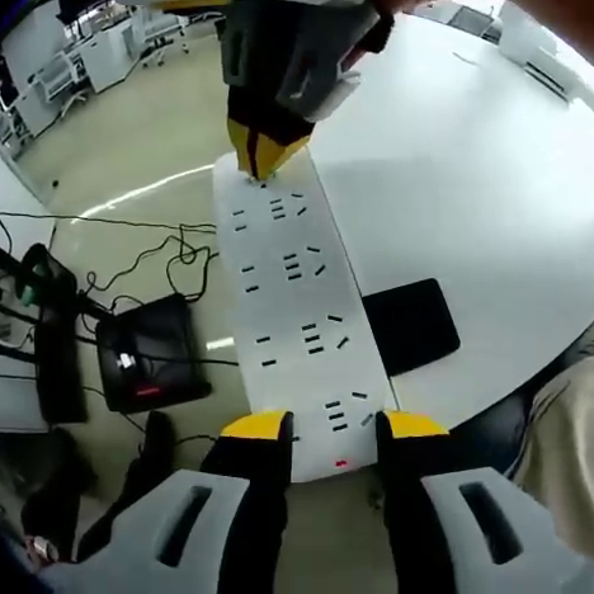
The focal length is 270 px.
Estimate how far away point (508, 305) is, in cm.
17.0
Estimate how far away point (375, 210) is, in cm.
18.4
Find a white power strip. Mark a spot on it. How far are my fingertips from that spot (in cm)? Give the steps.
Where the fingertips would meet: pixel (324, 391), depth ≈ 12.4 cm
White power strip: pixel (309, 358), depth ≈ 13.3 cm
Forward = object depth - fingertip depth = 13.3 - 12.4 = 0.9 cm
Right of the fingertips ≈ -0.8 cm
Down from the fingertips ≈ -1.5 cm
Total distance = sqrt(forward^2 + right^2 + down^2) = sqrt(0.9^2 + (-0.8)^2 + (-1.5)^2) = 1.9 cm
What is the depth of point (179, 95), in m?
1.397
